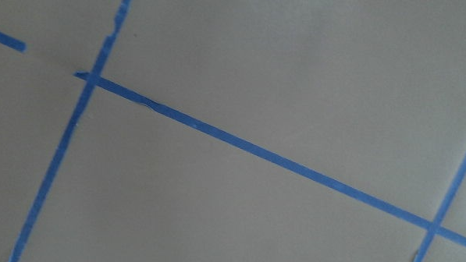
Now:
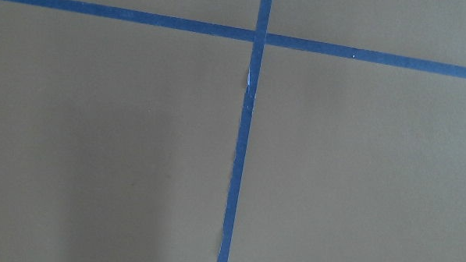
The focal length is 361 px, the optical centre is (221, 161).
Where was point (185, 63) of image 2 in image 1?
[371, 234]
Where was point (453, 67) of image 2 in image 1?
out of view
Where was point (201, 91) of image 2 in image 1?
[377, 259]
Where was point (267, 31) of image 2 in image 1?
[440, 225]
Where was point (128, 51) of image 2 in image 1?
[330, 214]
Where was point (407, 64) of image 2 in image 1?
out of view
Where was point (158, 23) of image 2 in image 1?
[360, 199]
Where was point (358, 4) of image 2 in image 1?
out of view
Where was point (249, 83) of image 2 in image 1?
[415, 261]
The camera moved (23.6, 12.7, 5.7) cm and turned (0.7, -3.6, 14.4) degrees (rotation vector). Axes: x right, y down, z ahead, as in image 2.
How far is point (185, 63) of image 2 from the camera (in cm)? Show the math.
Same point in image 1: (371, 234)
Lens distortion: small
Corrected for the turn = (371, 234) rotated by (-0.7, 3.6, -14.4) degrees = (413, 197)
Parallax in x = 413 - 185 = 228 px
Pixels from centre = 413 - 221 = 192 px
Depth = (focal length * move right - pixels from centre * move ahead) / parallax = (361 * 23.6 - 192 * 5.7) / 228 = (8519.6 - 1094.4) / 228 = 7425.2 / 228 = 32.6 cm
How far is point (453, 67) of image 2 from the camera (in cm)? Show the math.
Same point in image 1: out of view, so can't triangulate
Depth by eye ≈ 33.1 cm
